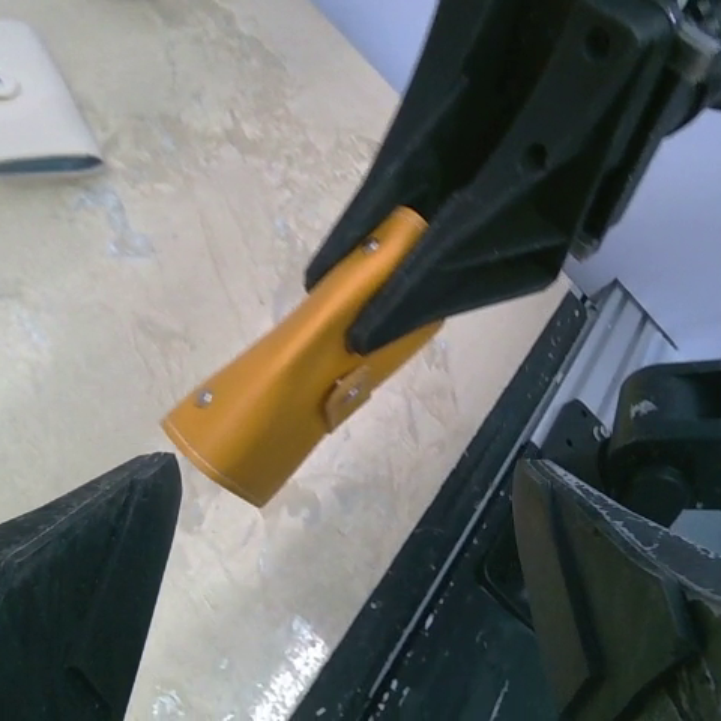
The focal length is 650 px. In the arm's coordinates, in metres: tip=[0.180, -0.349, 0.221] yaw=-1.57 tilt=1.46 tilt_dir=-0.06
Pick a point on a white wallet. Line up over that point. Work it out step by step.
White wallet: pixel (2, 98)
Where the gripper would land: (131, 640)
Offset right in the image ≈ -0.138 m
Offset up in the image ≈ 0.264 m
Image right, in the arm's axes = (cos(yaw), sin(yaw)) = (cos(-1.57), sin(-1.57)) = (0.001, -1.000)
Image up, in the arm's axes = (-sin(yaw), cos(yaw)) = (1.000, 0.001)
Move = offset right × image right + offset up × image up = -0.138 × (0.001, -1.000) + 0.264 × (1.000, 0.001) = (0.264, 0.138) m
New position = tip + move = (0.180, -0.349) + (0.264, 0.138) = (0.444, -0.211) m
Length of the move = √(0.264² + 0.138²) = 0.298 m
Lined up to begin with (within 0.02 m)? 0.298 ≥ 0.02, so no
